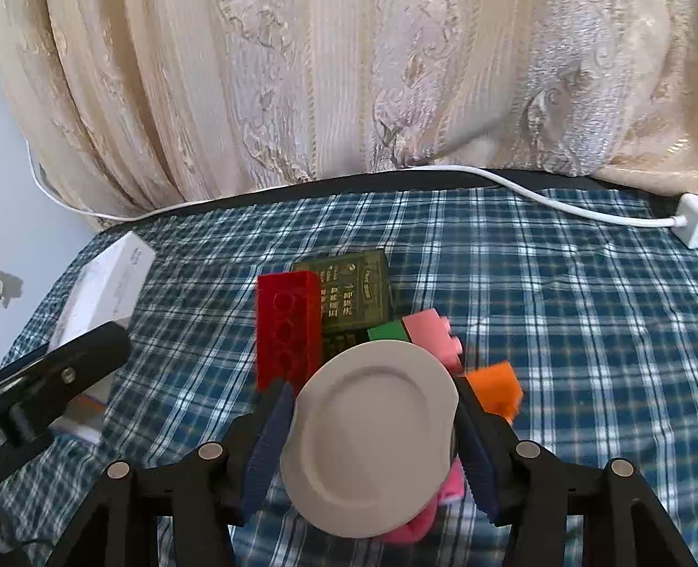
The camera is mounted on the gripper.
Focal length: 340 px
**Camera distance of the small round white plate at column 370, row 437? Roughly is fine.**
approx. 9 centimetres

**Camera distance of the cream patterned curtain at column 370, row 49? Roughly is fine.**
approx. 27 centimetres

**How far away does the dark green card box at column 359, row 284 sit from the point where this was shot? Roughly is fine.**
approx. 21 centimetres

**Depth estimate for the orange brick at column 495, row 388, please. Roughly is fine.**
approx. 14 centimetres

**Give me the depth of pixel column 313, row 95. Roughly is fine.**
approx. 33 centimetres

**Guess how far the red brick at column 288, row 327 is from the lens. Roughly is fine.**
approx. 17 centimetres

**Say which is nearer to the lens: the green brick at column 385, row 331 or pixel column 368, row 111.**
the green brick at column 385, row 331

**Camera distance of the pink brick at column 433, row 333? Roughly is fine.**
approx. 17 centimetres

